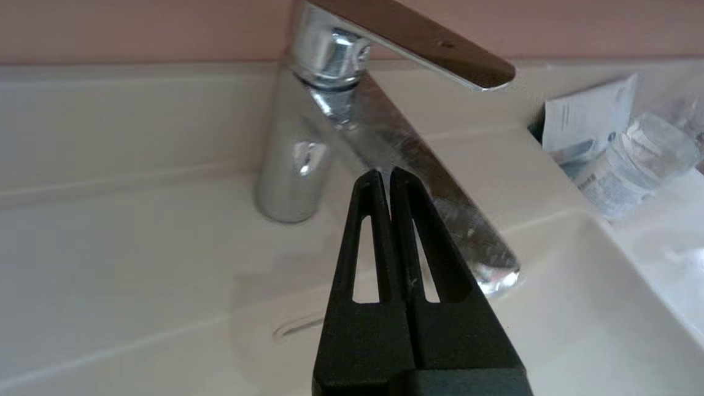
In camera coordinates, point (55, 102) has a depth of 8.8 inches.
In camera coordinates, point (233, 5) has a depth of 9.1 inches.
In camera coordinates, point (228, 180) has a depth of 12.2 inches.
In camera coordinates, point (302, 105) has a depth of 7.9 inches.
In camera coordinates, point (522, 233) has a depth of 14.8 inches.
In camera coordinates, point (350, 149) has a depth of 6.9 inches.
